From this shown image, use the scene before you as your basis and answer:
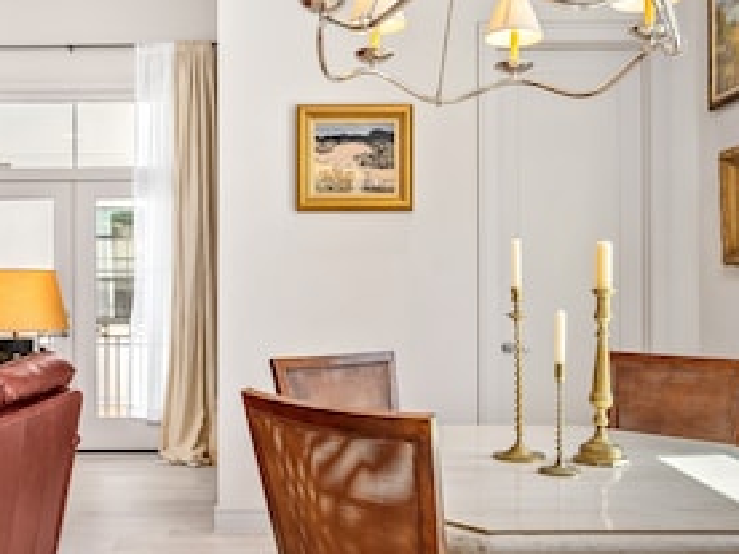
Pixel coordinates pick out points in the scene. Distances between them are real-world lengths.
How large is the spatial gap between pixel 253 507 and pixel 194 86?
3.07 meters

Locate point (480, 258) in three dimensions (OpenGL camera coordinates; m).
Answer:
(0.53, 0.09, -4.22)

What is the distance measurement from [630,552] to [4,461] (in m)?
1.93

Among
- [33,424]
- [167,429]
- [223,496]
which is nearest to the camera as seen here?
[33,424]

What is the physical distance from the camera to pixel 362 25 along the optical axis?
2302 millimetres

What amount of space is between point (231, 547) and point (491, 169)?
2163 millimetres

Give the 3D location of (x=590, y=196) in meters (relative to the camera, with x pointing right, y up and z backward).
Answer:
(1.07, 0.38, -4.25)

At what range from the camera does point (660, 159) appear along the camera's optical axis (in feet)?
13.9

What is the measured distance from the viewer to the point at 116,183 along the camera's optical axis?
6105 millimetres

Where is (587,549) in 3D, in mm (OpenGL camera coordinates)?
(385, -487, -1527)

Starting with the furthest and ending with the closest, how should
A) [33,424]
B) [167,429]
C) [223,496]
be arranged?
[167,429] → [223,496] → [33,424]

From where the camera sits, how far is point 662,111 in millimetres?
4246

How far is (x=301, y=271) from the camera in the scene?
4.19 meters

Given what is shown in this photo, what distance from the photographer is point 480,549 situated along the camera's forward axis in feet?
5.00

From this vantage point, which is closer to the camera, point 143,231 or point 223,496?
point 223,496

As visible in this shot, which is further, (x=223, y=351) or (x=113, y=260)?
(x=113, y=260)

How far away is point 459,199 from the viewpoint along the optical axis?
13.9 feet

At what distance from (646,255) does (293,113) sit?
1842 millimetres

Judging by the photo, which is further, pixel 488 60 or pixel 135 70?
pixel 135 70

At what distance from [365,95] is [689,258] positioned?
5.71 ft

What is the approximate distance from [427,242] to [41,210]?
3.21 metres

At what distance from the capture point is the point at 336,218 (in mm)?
4207

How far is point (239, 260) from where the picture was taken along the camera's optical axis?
13.7 feet
